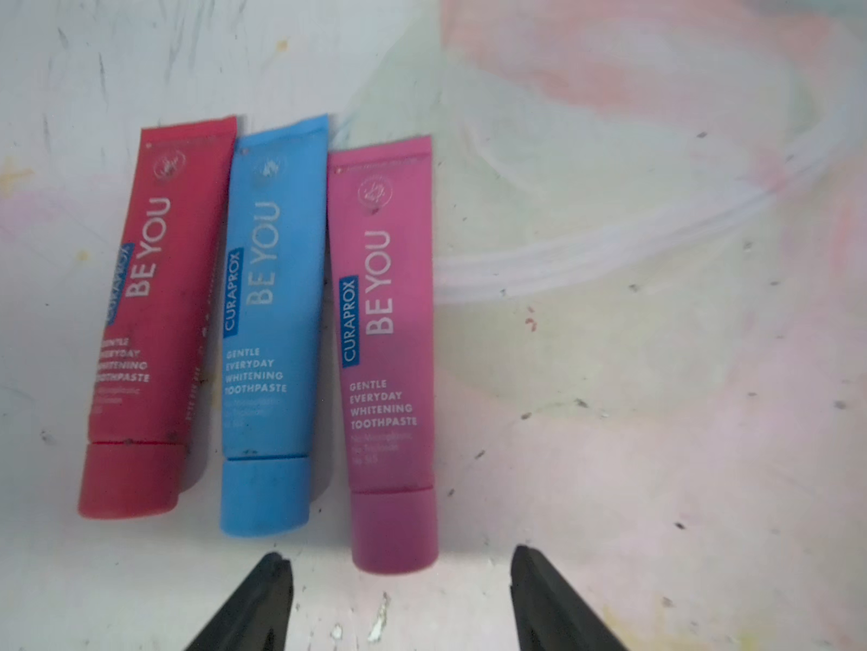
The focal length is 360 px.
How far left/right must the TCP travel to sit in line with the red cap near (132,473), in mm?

left 89 millimeters

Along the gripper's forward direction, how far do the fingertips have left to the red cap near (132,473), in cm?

2.8 centimeters

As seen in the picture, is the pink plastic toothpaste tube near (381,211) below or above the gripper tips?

above

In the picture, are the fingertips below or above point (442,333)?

below

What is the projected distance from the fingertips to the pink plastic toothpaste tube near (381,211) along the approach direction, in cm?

8.5 centimeters

